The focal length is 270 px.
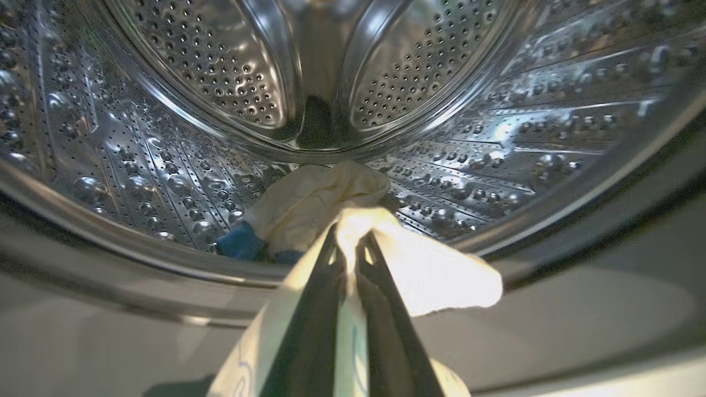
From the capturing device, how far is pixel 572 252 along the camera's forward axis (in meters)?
0.140

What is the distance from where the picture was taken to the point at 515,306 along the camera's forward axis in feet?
0.485

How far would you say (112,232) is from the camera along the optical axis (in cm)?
14.3

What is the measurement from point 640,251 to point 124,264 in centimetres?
25.5

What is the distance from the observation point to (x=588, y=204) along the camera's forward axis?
14.0 centimetres

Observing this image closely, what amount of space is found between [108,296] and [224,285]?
0.183ft

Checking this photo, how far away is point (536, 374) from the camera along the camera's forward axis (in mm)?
129

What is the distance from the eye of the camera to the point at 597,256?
0.130 meters

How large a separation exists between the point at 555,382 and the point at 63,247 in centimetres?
24.5

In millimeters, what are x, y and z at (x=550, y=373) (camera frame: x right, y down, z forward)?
(97, 89, 125)

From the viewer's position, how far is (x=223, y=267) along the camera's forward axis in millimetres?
168

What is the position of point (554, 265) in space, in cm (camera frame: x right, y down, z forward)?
(11.2, 4.0, 14.4)

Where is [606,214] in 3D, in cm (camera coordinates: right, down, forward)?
(13.1, 1.2, 13.2)

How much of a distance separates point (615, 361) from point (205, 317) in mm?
206

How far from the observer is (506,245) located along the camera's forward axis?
0.548 ft

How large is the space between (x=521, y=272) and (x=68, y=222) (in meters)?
0.243

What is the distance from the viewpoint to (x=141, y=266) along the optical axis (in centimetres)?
14.7

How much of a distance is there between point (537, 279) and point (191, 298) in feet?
0.648
